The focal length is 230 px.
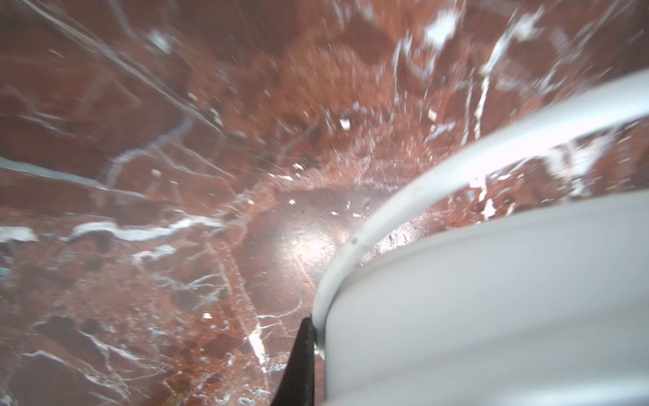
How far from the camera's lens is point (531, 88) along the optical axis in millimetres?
151

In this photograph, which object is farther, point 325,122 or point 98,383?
point 98,383

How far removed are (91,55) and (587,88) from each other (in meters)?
0.322

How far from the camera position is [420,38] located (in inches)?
5.58

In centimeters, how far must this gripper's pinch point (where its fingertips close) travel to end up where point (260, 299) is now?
11.8

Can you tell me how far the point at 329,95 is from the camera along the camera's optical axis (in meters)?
0.150

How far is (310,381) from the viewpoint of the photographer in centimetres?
6.6

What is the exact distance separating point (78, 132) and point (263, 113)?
0.127m

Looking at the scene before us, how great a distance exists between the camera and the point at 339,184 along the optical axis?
0.168 meters

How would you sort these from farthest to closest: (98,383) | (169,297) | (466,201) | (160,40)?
(98,383)
(169,297)
(466,201)
(160,40)

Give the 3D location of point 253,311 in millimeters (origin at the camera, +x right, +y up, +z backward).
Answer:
(-62, -89, -199)

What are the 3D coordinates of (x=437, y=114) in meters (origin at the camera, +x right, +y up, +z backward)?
(0.078, 0.056, -0.155)

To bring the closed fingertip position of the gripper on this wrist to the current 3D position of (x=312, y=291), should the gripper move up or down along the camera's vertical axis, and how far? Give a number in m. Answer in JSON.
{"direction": "down", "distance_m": 0.020}

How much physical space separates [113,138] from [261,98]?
10.7cm

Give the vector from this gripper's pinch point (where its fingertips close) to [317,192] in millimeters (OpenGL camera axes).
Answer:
(-3, 58, -75)

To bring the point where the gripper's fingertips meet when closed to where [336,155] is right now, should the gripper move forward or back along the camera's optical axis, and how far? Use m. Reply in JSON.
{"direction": "forward", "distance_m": 0.068}

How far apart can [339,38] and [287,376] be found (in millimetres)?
162

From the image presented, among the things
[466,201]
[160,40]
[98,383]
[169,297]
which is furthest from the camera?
[98,383]

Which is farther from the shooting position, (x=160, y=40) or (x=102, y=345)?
(x=102, y=345)

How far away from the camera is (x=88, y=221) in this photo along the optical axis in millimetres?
173

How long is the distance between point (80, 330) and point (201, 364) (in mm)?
108

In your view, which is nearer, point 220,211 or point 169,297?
point 220,211

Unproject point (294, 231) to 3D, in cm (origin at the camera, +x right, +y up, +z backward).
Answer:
(-2.3, -2.1, -17.8)

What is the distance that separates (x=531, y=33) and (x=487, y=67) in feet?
0.098

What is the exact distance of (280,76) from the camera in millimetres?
147

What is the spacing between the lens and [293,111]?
0.153 meters

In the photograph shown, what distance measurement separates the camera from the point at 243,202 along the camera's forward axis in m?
0.170
